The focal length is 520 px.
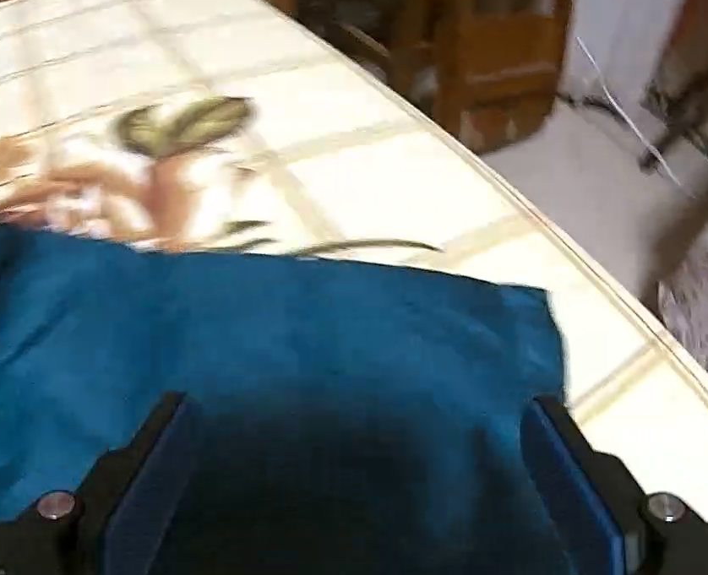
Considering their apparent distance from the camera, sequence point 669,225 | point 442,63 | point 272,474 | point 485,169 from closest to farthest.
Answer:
point 272,474
point 485,169
point 442,63
point 669,225

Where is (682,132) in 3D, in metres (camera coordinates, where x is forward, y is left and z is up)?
(1.246, -0.965, 0.445)

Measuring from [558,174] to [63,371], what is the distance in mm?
1117

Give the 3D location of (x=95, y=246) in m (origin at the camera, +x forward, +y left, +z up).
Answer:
(0.189, 0.104, 0.016)

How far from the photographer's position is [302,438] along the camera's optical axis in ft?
0.513

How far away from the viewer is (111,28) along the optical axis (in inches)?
14.33

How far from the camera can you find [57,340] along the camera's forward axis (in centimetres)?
16.1

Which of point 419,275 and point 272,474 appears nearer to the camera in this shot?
point 272,474

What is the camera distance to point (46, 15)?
379 millimetres

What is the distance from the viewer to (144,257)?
191mm

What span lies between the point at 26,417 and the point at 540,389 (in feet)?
0.594

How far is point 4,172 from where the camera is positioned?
244 mm

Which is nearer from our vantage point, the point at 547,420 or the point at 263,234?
the point at 547,420

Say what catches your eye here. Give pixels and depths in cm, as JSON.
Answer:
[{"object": "outstretched sleeve", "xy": [127, 362], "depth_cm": 16.4}]

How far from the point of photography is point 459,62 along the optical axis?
2.796 feet

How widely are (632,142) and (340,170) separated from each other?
126.3 cm

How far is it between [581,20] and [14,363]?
4.301 feet

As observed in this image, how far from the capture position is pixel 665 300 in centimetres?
73.0
